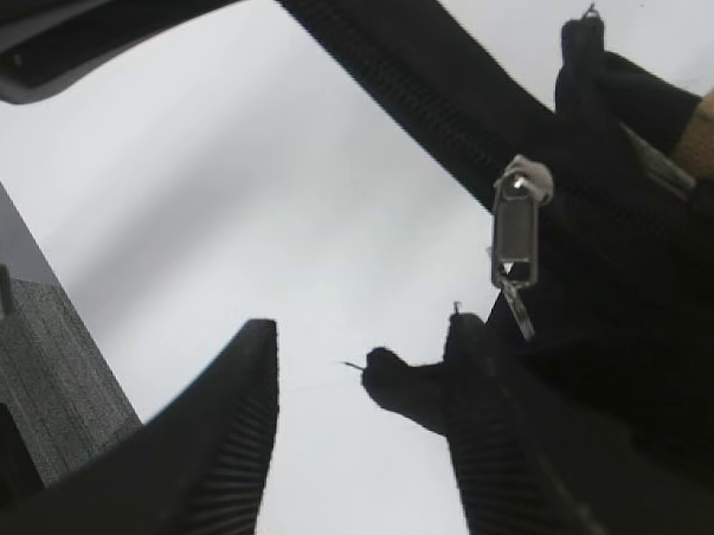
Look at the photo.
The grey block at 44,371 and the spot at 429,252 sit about 129.9 cm from each other.
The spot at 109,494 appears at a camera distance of 6.5 cm.
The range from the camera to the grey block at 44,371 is 137.2 cm.
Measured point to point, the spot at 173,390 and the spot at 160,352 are 2.9 cm apart.
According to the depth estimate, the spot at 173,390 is 40.6 cm from the camera.
